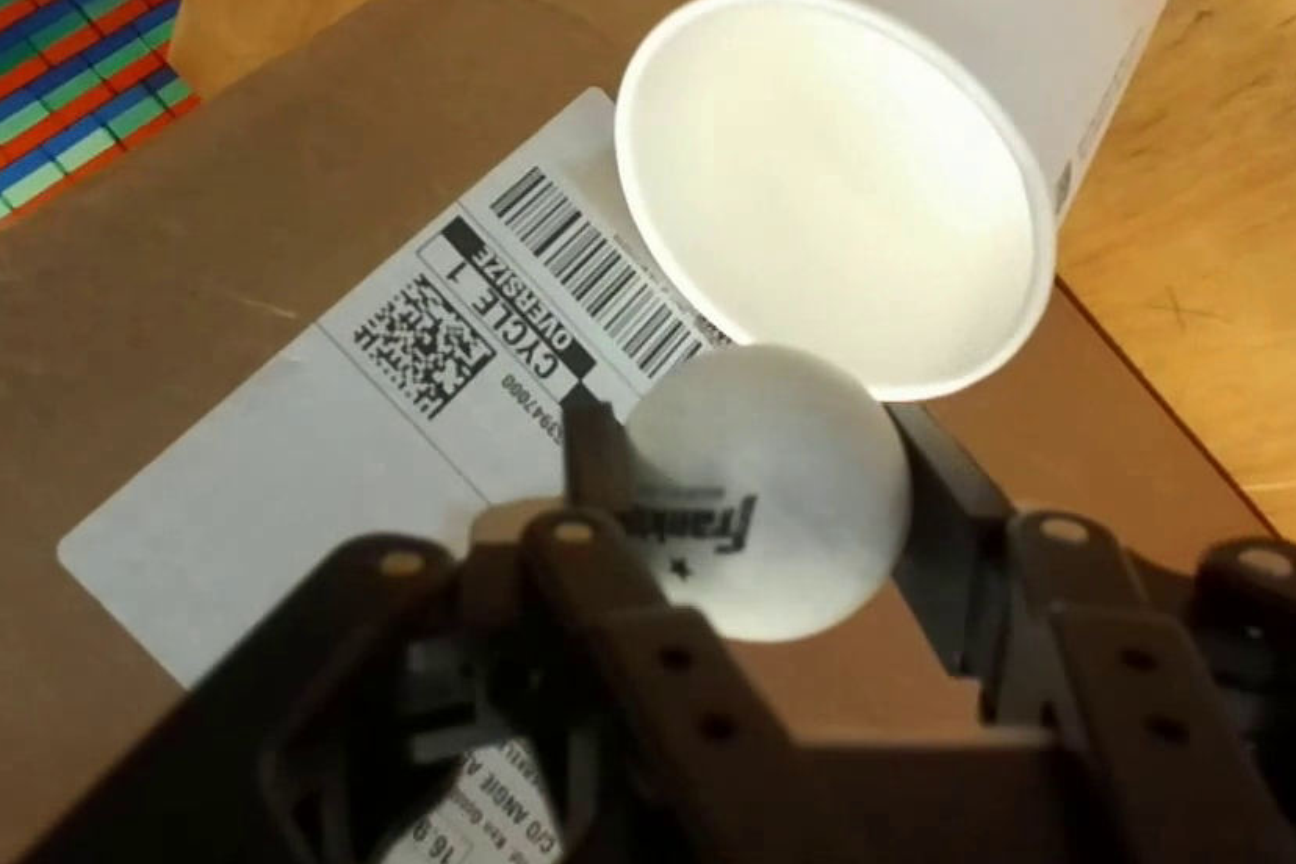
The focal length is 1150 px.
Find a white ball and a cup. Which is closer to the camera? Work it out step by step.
White ball: at (791, 456), depth ≈ 14.1 cm
Cup: at (1040, 18), depth ≈ 19.6 cm
Depths: 14.1 < 19.6
Closer: white ball
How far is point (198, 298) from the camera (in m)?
0.210
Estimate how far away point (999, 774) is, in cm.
9.2
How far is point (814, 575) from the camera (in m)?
0.142
